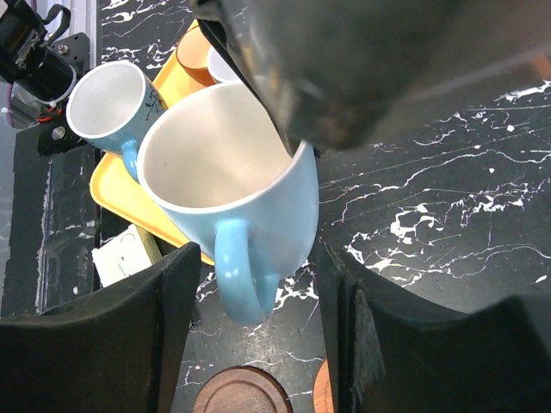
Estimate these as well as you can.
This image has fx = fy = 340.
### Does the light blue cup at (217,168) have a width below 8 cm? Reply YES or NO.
YES

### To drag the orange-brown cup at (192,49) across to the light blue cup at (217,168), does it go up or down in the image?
down

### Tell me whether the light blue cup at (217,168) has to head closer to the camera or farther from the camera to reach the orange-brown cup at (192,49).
farther

